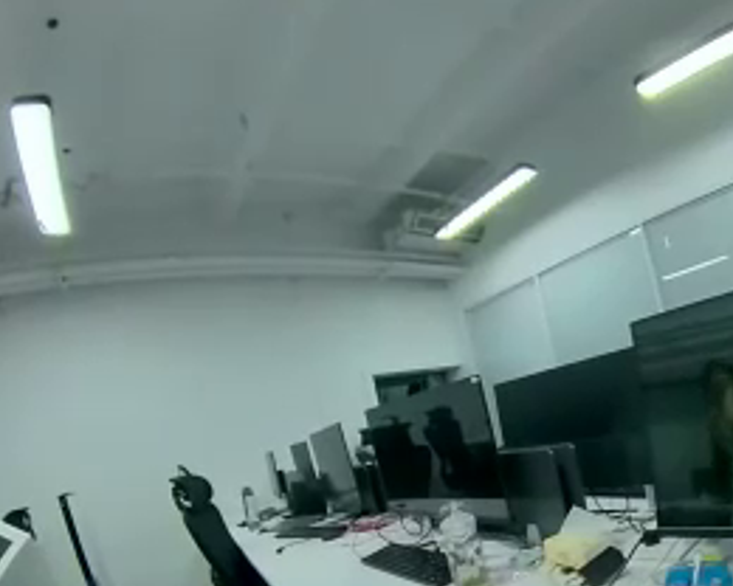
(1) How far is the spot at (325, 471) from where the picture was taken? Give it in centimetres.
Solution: 209.8 cm.
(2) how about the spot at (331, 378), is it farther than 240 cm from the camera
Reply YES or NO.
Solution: YES.
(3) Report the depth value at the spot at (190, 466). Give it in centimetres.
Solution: 346.7 cm.
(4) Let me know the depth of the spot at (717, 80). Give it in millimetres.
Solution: 2422 mm.
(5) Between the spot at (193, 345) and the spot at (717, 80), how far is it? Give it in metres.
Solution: 4.626 m.
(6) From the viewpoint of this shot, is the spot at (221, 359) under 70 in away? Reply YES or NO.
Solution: NO.
